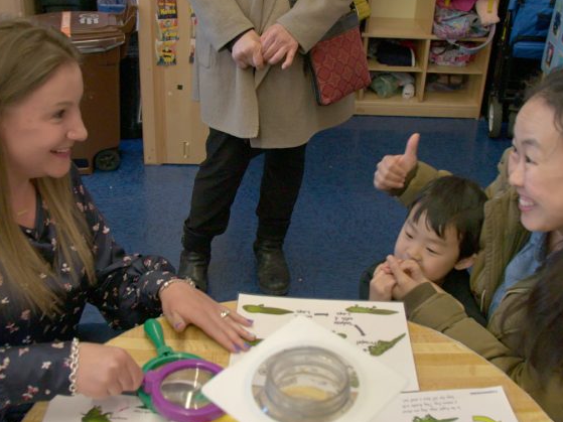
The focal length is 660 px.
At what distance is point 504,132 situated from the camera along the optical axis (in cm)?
366

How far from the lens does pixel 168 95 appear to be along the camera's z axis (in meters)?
2.94

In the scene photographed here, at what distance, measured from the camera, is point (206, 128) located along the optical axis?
119 inches

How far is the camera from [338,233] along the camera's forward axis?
265 centimetres

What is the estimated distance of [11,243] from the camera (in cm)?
105

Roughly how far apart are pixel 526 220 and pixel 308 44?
0.88 m

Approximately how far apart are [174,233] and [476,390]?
1763 mm

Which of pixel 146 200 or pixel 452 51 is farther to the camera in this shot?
pixel 452 51

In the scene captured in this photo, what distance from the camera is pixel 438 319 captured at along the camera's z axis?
3.71 ft

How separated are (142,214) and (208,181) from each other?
2.43 ft

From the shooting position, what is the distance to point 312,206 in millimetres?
2842

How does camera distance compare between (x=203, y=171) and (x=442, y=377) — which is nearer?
(x=442, y=377)

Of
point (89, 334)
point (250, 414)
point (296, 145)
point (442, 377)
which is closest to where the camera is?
point (250, 414)

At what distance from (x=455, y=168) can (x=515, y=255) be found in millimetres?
1919

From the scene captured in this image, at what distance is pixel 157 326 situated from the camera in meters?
1.00

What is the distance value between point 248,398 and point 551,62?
3070 mm

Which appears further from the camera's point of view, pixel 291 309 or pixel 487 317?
pixel 487 317

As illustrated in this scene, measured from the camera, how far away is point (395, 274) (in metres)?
1.27

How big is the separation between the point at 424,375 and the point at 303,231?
1.70 meters

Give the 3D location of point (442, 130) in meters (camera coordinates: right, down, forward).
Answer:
(0.91, -0.45, 3.71)

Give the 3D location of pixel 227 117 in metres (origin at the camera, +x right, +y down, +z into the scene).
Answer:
(-0.16, -0.27, 1.93)

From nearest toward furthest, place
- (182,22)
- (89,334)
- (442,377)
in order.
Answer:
1. (442,377)
2. (89,334)
3. (182,22)

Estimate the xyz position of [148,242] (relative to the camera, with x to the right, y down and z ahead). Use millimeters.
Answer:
(-501, 118, 2487)
